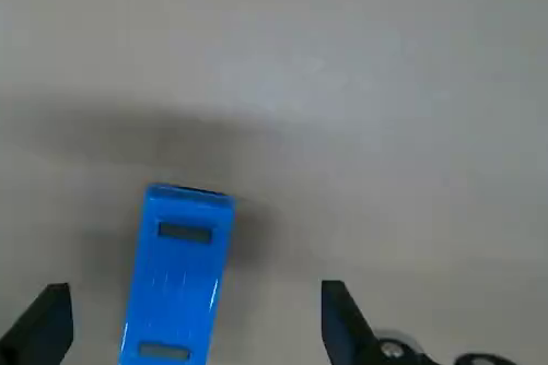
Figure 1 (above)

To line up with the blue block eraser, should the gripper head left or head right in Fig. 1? left
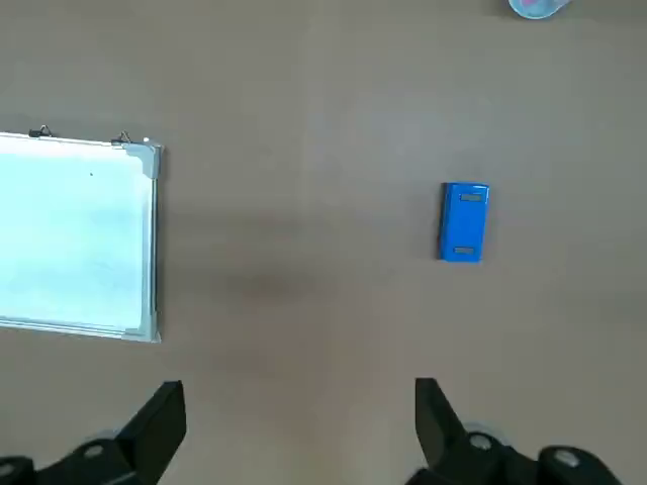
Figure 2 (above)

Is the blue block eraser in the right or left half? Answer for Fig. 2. right
